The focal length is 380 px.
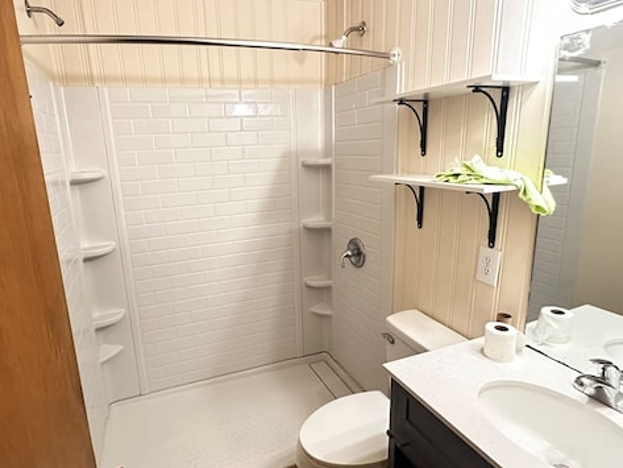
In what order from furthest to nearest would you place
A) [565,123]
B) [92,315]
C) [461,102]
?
[92,315] → [461,102] → [565,123]

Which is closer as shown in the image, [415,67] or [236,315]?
[415,67]

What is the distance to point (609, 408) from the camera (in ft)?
3.39

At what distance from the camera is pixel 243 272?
240cm

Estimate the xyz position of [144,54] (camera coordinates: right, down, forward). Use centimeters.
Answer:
(-90, -96, 194)

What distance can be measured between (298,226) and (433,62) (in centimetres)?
126

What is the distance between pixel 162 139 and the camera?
6.68 feet

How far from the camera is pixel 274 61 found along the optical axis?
2.21m

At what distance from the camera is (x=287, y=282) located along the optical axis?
2539 millimetres

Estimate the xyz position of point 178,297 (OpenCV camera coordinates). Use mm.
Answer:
(-829, 392, 2264)

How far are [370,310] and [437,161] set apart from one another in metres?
0.92

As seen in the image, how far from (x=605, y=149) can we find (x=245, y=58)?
1761mm

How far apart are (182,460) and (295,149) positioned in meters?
1.84

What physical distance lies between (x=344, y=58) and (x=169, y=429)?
2.30 meters

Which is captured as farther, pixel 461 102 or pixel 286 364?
pixel 286 364

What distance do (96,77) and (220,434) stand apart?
2031 millimetres

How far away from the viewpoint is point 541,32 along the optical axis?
118cm

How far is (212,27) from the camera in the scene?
6.63 ft

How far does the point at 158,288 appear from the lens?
7.24ft

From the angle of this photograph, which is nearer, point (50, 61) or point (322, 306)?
point (50, 61)

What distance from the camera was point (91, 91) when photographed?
1.84 metres

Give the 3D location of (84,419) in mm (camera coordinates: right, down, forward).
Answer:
(-572, 468, 898)

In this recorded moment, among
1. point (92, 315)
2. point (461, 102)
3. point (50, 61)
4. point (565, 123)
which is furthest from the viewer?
point (92, 315)
